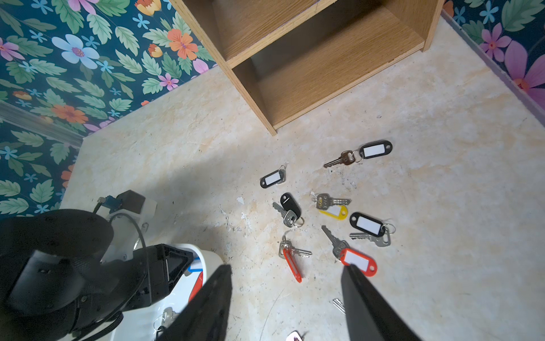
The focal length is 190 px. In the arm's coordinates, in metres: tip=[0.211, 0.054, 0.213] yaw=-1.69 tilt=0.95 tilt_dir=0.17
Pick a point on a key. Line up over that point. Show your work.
Key: pixel (324, 200)
Going straight down, the gripper lands at: (337, 266)
Error right in the image ≈ -0.010 m
Error up in the image ≈ 0.089 m
Image right, in the arm's axes = (cos(yaw), sin(yaw)) = (cos(-1.69), sin(-1.69)) = (-0.119, -0.993)
Image up, in the arm's axes = (-sin(yaw), cos(yaw)) = (0.993, -0.119)
Move = error right × image right + error up × image up = -0.010 × (-0.119, -0.993) + 0.089 × (0.993, -0.119) = (0.090, -0.001) m
Goal = tip + move = (0.211, 0.054) + (0.090, -0.001) = (0.301, 0.053) m
Length of the move = √(0.090² + (-0.001)²) = 0.090 m
Already lined up (within 0.02 m)? 0.090 ≥ 0.02, so no
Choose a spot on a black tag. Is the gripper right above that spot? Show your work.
Black tag: pixel (364, 223)
Going straight down, the gripper lands at: (337, 266)
Error right in the image ≈ 0.044 m
Error up in the image ≈ 0.054 m
Image right, in the arm's axes = (cos(yaw), sin(yaw)) = (cos(-1.69), sin(-1.69)) = (-0.119, -0.993)
Image up, in the arm's axes = (-sin(yaw), cos(yaw)) = (0.993, -0.119)
Move = error right × image right + error up × image up = 0.044 × (-0.119, -0.993) + 0.054 × (0.993, -0.119) = (0.048, -0.050) m
Goal = tip + move = (0.211, 0.054) + (0.048, -0.050) = (0.259, 0.004) m
Length of the move = √(0.048² + (-0.050)²) = 0.069 m
Lined up (within 0.02 m)? 0.069 ≥ 0.02, so no
